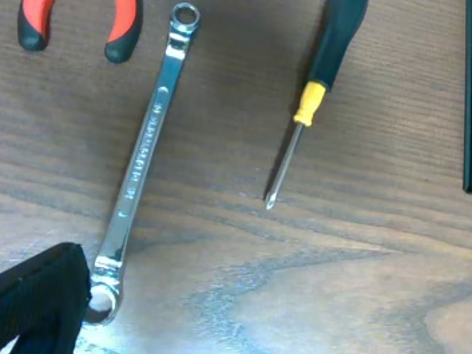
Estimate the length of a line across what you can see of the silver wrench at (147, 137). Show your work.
True span ≈ 16.7 cm
Edges: (95, 324), (186, 2)
Span in the image = √((186 − 95)² + (324 − 2)²) = 335 px
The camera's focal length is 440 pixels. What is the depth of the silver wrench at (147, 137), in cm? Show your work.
Depth = focal length × true span / span in the image = 440 × 16.7 / 335 = 21.9 cm
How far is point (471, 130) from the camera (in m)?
0.278
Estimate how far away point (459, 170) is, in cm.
27.5
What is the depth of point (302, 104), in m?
0.242
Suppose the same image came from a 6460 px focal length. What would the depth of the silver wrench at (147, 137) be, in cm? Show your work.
Depth = focal length × true span / span in the image = 6460 × 16.7 / 335 = 322.0 cm
